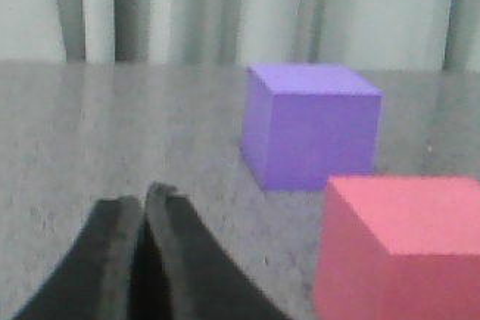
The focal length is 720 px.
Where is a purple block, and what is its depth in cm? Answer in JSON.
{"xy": [309, 115], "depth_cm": 39.3}
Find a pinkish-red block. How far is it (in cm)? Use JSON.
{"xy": [438, 285], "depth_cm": 23.2}
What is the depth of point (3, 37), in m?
0.656
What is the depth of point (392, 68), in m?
0.681
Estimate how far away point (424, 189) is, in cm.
27.6
